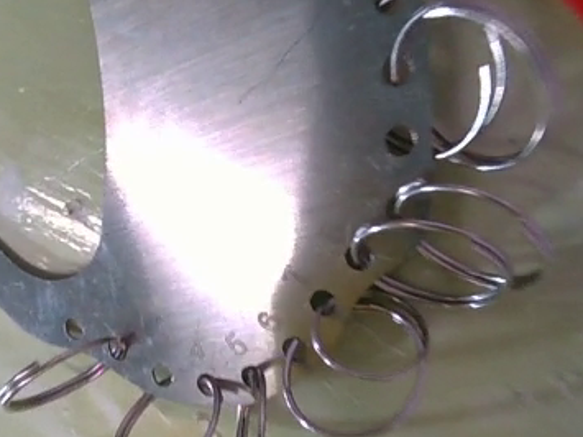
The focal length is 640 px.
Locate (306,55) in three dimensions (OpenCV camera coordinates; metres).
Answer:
(0.002, -0.025, 0.100)

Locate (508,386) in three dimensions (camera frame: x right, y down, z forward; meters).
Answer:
(0.035, 0.027, 0.102)

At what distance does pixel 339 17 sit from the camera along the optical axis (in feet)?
0.321

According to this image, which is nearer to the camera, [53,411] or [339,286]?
[339,286]

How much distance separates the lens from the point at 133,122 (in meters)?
0.108

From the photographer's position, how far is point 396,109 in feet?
0.322

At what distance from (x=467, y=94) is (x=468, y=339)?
38 mm

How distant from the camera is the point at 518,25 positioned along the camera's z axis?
0.304ft

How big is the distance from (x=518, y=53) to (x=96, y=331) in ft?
0.281

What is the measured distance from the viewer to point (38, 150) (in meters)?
0.114

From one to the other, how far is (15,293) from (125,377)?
2.7 cm

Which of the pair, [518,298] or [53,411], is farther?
[53,411]

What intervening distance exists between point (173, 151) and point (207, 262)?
0.064 feet

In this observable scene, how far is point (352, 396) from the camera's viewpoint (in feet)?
0.357

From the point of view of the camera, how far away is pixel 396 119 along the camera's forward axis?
0.323ft

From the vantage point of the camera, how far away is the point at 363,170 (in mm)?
101

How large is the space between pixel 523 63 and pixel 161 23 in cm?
5.5

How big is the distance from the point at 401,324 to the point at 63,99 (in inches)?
2.73

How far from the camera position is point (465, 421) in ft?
0.344

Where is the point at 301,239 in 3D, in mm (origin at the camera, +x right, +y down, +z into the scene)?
(2, 3, 105)

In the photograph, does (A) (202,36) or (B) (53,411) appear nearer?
(A) (202,36)
